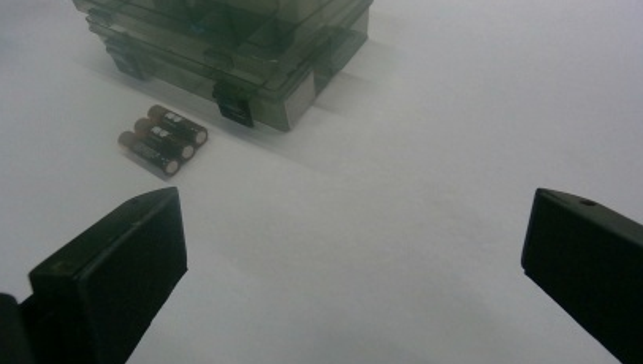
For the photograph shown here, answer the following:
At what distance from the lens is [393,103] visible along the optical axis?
0.838 feet

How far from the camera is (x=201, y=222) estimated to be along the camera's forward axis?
0.21 meters

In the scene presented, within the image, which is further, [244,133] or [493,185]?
[244,133]

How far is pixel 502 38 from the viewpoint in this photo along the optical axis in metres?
0.29

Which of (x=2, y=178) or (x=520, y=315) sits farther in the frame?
(x=2, y=178)

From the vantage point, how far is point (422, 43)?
0.29 metres

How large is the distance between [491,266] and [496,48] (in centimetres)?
18.9

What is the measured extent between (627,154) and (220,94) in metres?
0.27

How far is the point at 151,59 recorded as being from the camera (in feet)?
0.86

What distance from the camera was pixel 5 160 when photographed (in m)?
0.25

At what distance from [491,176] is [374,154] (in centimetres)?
7.5

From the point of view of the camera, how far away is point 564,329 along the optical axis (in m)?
0.17

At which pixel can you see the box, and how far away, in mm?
(228, 41), 211 mm

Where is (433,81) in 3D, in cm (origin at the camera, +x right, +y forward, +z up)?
(8.6, 26.5, 7.8)

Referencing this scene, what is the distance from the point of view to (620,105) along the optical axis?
0.24 m

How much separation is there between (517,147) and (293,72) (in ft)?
0.51

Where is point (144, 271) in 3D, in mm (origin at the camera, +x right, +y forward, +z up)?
(-38, 73, -19)

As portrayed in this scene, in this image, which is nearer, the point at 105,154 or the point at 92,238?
the point at 92,238
